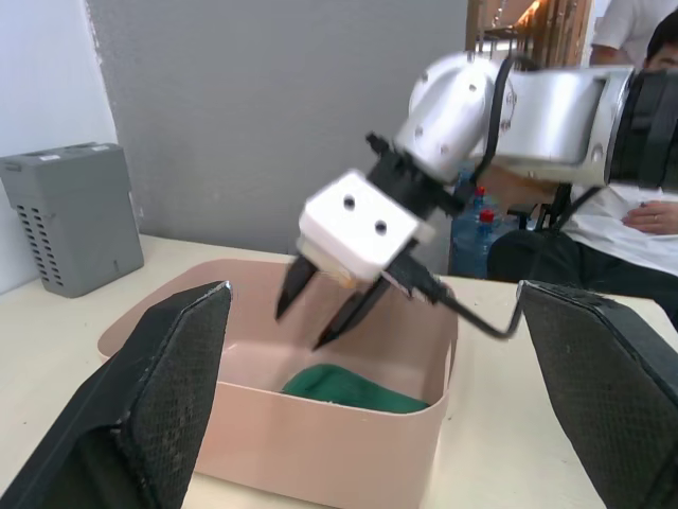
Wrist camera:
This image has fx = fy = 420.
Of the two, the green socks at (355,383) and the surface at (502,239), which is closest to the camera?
The green socks at (355,383).
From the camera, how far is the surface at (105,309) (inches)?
20 in.
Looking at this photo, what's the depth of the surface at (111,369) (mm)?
63 mm.
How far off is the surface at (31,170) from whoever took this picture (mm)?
469 mm.
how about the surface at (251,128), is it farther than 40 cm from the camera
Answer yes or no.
Yes.
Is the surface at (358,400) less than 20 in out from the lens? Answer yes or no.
Yes.
